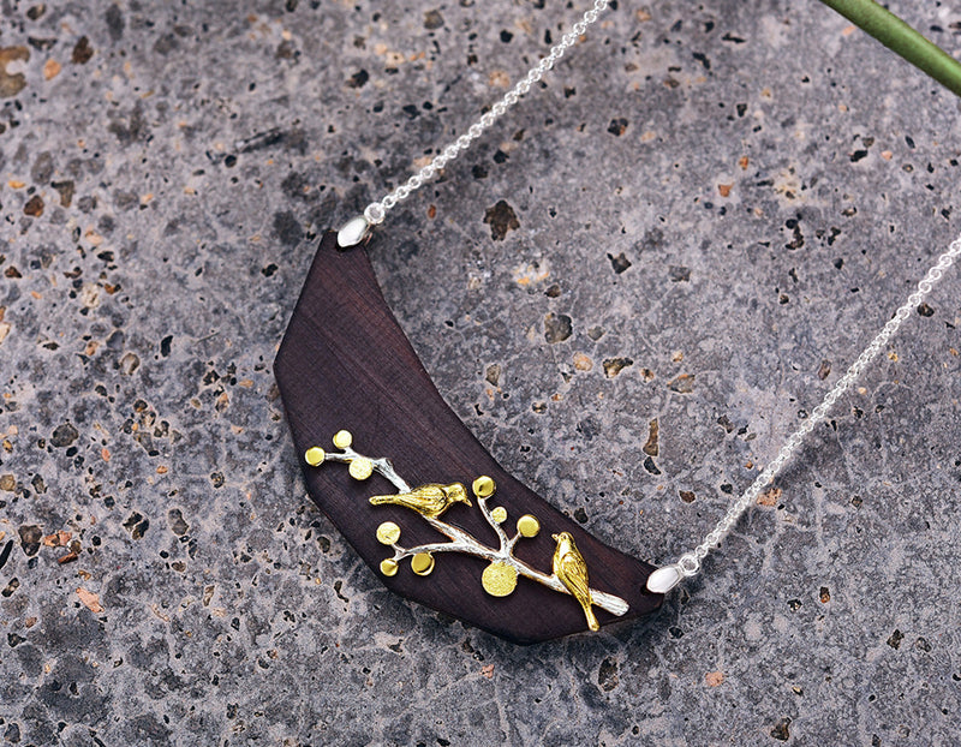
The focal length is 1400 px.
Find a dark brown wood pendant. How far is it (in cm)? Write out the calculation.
Location: (429, 452)
Endpoints: (296, 308), (569, 632)
Size in pixels = sqrt((569 - 296)**2 + (632 - 308)**2) = 424 px
Physical size ~ 5.4 cm
Depth = focal length * physical size / size in pixels = 1400 * 5.4 / 424 = 17.8 cm
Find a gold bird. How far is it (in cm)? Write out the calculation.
Location: (574, 574)
Endpoints: (559, 535), (595, 629)
Size in pixels = sqrt((595 - 559)**2 + (629 - 535)**2) = 101 px
Physical size ~ 1.2 cm
Depth = focal length * physical size / size in pixels = 1400 * 1.2 / 101 = 16.6 cm
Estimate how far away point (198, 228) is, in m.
0.192
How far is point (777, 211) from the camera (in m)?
0.190
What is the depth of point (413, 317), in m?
0.188
